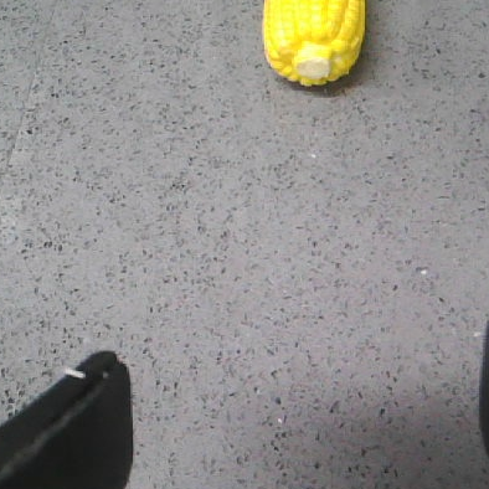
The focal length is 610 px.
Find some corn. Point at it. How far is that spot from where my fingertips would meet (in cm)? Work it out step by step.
Where the fingertips would meet: pixel (313, 391), depth ≈ 11.7 cm
Corn: pixel (314, 8), depth ≈ 28.9 cm
Forward = object depth − fingertip depth = 28.9 − 11.7 = 17.2 cm
Right of the fingertips ≈ 0.5 cm
Down from the fingertips ≈ -13.4 cm
Straight-line distance = √(forward² + right² + down²) = √(17.2² + 0.5² + (-13.4)²) = 21.8 cm
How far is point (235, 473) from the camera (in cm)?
23.4
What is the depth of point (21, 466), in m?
0.076
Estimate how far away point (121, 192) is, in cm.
29.1
